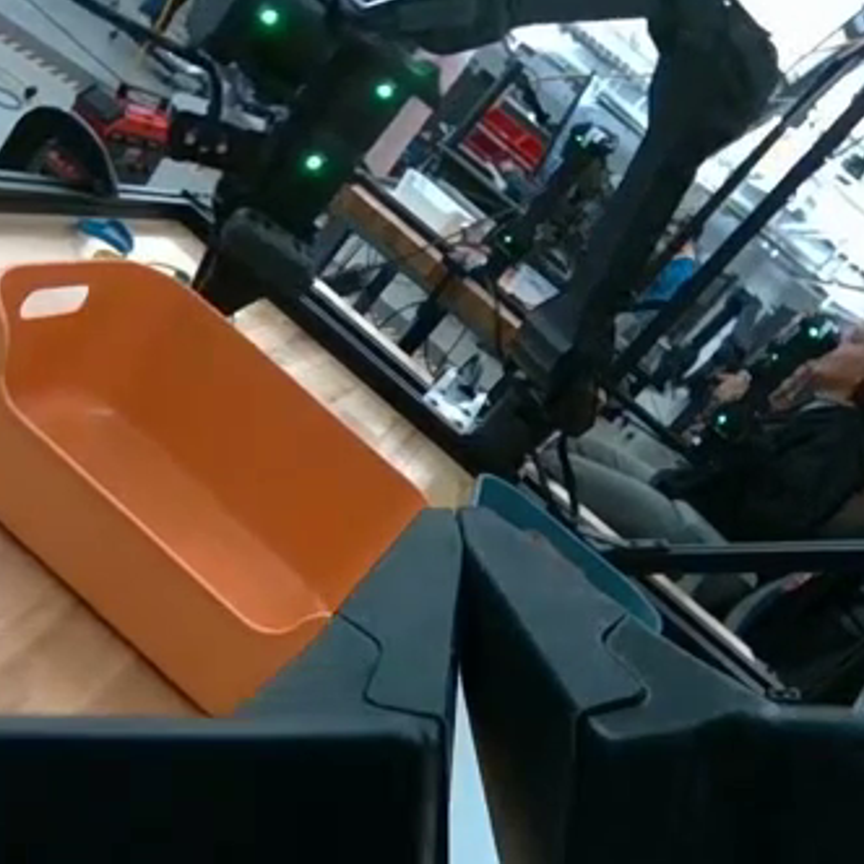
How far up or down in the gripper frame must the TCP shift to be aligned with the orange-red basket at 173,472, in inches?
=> down: 5.0
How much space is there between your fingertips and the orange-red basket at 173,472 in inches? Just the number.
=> 13.6
